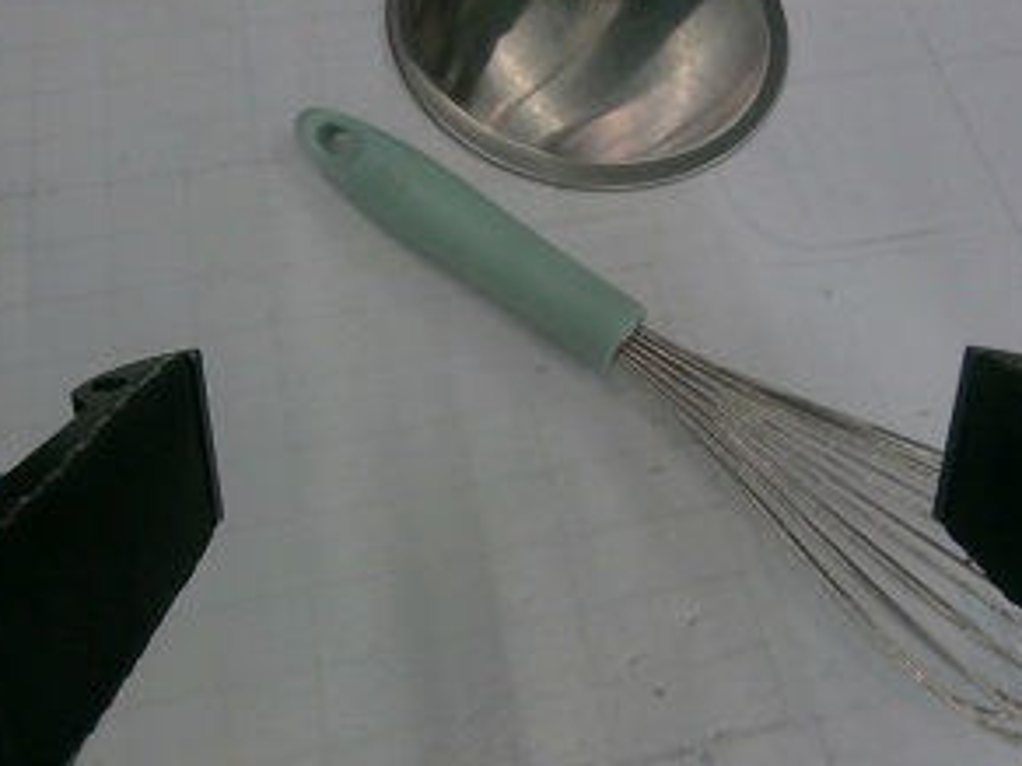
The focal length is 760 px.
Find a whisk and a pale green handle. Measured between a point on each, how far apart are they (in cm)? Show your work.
Whisk: pixel (834, 477), depth ≈ 22.4 cm
Pale green handle: pixel (404, 190), depth ≈ 22.8 cm
Offset in the image plane ≈ 15.4 cm
Depth offset = 22.8 - 22.4 = 0.4 cm
Straight-line distance = √(offset in the image plane² + depth offset²) = √(15.4² + 0.4²) = 15.4 cm
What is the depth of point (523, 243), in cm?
22.1
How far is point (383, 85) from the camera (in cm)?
26.2
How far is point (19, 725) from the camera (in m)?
0.059
